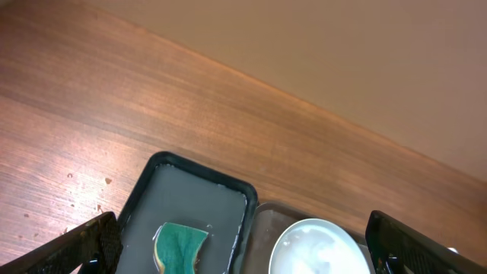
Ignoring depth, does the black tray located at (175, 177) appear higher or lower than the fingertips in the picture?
higher
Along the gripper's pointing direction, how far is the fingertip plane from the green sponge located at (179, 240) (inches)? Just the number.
7.3
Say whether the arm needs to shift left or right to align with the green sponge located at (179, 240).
left
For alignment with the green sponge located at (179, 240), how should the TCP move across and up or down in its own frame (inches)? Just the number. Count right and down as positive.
[-3.7, 8.7]
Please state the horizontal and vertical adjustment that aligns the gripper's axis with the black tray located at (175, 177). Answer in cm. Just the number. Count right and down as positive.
[-11.7, 17.5]
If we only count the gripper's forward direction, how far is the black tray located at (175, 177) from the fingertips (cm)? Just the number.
27.7
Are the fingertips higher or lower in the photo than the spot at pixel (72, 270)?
higher
